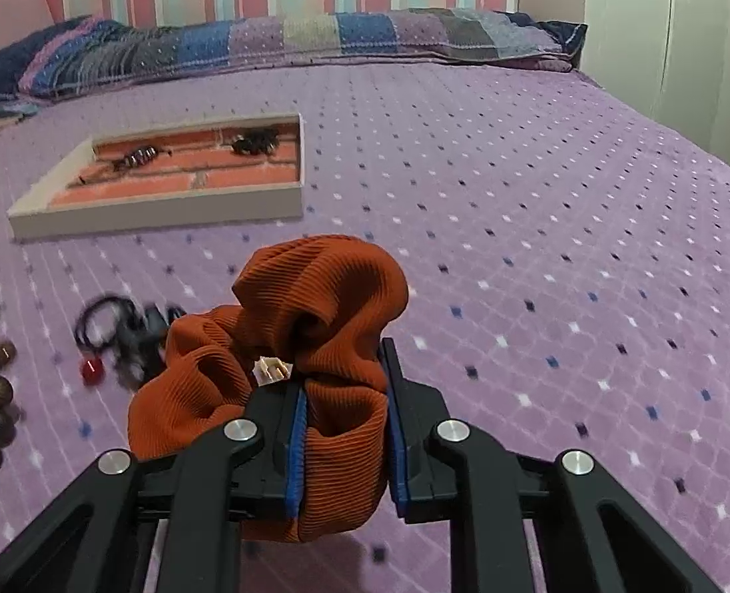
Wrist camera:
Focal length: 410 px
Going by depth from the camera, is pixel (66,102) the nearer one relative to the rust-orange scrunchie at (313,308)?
no
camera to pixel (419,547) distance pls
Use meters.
Estimated at 0.153 meters.
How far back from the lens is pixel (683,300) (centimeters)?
It's roughly 26.5 centimeters from the lens.
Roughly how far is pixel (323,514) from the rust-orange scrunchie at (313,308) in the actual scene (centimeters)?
About 4.7 centimeters apart.
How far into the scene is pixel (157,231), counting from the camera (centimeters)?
Approximately 34.9 centimeters.
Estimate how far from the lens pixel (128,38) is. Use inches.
Pixel (128,38) sits about 43.6 inches away.
